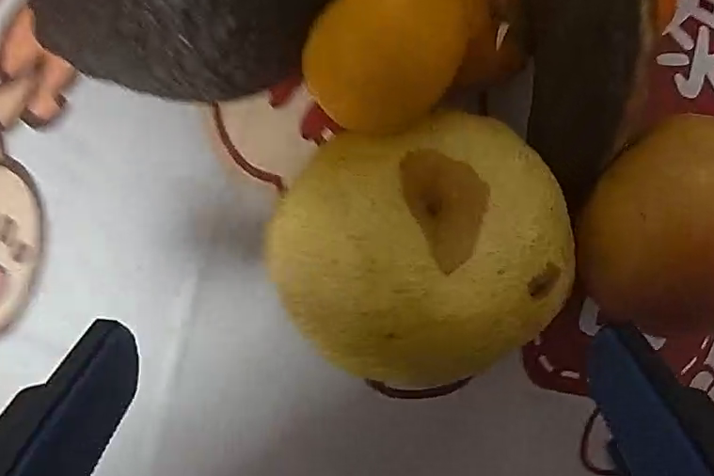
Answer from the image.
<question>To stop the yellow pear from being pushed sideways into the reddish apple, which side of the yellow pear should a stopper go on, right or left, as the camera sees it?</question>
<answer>Right</answer>
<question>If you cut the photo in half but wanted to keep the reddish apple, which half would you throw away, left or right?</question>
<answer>Left</answer>
